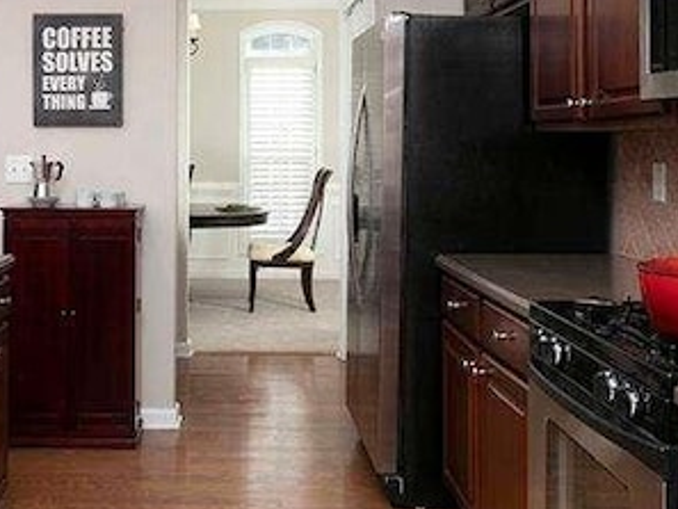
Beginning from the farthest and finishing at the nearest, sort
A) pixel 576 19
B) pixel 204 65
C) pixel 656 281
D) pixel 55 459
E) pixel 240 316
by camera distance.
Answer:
1. pixel 204 65
2. pixel 240 316
3. pixel 55 459
4. pixel 576 19
5. pixel 656 281

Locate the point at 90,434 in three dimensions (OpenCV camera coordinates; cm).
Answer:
(-105, 75, 406)

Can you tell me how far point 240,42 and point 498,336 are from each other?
638cm

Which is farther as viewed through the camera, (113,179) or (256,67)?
(256,67)

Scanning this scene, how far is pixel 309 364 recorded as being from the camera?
563 centimetres

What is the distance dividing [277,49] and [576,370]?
6995mm

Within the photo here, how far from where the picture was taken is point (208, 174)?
8746 millimetres

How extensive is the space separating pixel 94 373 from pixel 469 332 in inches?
68.4

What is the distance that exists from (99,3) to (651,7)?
260 centimetres

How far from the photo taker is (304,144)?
8.77m

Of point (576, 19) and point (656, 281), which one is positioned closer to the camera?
point (656, 281)

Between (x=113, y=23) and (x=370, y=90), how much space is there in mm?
1276

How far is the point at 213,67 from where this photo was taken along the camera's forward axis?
8.67 metres

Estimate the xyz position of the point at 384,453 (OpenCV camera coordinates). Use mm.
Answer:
(152, 699, 3596)

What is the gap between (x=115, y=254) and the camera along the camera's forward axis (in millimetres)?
4008

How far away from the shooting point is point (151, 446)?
4131mm

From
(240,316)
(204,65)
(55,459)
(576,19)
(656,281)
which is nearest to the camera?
(656,281)

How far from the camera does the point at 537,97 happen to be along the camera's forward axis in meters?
3.27

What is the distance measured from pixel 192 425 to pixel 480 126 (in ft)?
6.45

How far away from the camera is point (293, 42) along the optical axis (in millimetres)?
8748

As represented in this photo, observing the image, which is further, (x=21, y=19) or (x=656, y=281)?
(x=21, y=19)

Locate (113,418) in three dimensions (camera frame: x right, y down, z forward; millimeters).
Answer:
(-954, 688, 4082)

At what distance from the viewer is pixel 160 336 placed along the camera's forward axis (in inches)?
171
